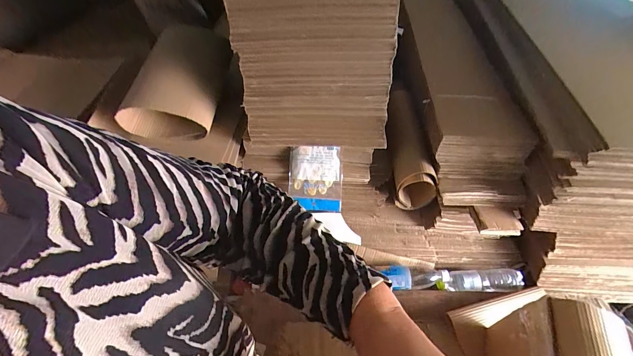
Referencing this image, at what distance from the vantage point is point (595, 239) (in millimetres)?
707

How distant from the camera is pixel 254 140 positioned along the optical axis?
28.21 inches

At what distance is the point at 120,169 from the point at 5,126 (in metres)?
0.059

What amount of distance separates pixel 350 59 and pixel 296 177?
312mm

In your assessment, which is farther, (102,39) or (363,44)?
(102,39)

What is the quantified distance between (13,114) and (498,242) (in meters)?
0.966

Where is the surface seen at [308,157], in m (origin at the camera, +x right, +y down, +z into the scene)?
(-0.021, -0.051, 0.735)

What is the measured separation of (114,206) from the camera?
7.74 inches

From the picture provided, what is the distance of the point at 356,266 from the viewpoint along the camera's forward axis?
0.807 ft

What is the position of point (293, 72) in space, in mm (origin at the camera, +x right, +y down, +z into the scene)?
(-47, -216, 616)

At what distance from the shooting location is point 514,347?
1.965 feet

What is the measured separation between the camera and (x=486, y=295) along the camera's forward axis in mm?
795

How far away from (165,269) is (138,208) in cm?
4.8

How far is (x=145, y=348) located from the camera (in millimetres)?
165

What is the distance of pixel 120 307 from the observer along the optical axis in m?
0.163

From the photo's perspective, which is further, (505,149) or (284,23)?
(505,149)

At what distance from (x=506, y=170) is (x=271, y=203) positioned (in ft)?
2.063

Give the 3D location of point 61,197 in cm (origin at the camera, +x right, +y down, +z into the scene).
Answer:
(-13.9, 1.0, 16.3)

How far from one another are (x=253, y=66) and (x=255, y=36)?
3.46 inches

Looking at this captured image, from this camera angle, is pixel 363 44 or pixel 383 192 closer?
pixel 363 44

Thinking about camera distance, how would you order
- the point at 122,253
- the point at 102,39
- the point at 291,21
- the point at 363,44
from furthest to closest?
the point at 102,39 → the point at 363,44 → the point at 291,21 → the point at 122,253

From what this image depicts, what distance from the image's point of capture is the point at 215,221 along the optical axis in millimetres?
276

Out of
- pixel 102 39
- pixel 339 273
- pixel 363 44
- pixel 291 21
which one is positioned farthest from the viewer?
pixel 102 39
